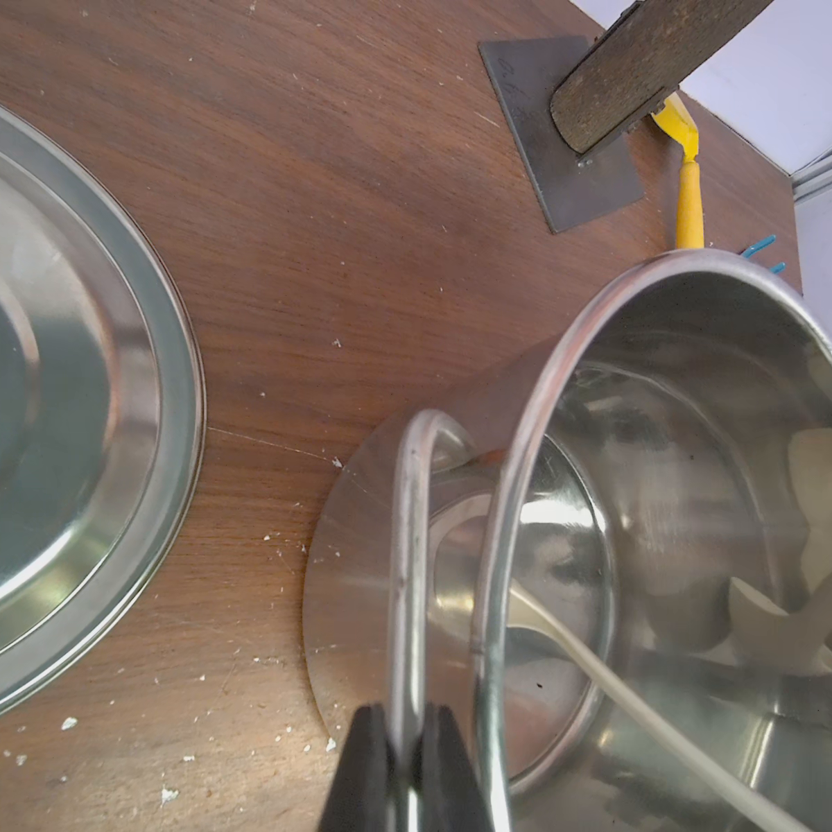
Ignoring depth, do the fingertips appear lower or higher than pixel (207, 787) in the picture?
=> Higher.
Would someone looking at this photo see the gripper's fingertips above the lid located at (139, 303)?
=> No.
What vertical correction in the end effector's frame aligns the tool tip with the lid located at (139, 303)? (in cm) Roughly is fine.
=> Up 4 cm.
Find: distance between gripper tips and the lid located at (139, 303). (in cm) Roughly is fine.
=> 22 cm.
